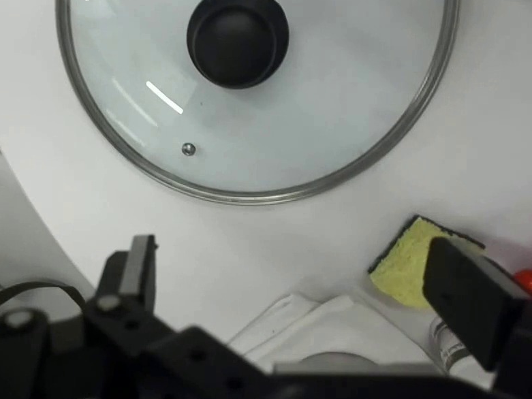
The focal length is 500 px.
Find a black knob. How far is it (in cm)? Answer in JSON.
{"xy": [238, 25], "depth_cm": 27.4}
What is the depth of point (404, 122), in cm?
32.9
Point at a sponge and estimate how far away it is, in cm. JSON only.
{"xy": [395, 272], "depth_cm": 36.2}
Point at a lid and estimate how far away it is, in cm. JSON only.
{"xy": [256, 61], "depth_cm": 27.9}
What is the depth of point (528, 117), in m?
0.313
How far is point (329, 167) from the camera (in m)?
0.356
